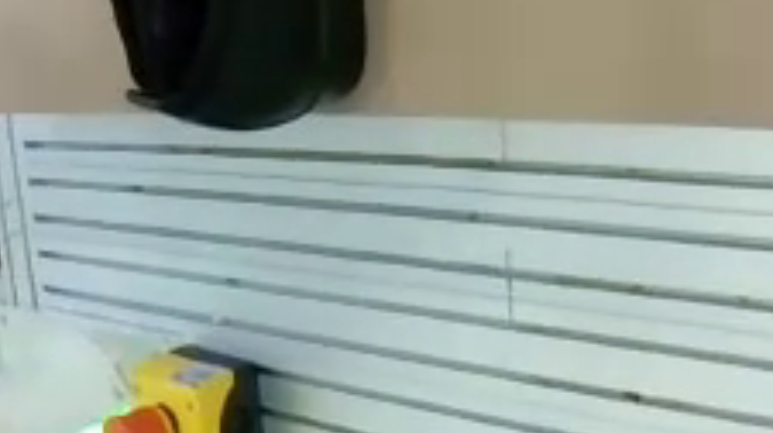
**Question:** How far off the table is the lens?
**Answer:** It's 41 centimeters up.

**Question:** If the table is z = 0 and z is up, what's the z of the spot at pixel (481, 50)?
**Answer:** Its height is 0 centimeters.

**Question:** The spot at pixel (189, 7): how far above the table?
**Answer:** It's 7 centimeters up.

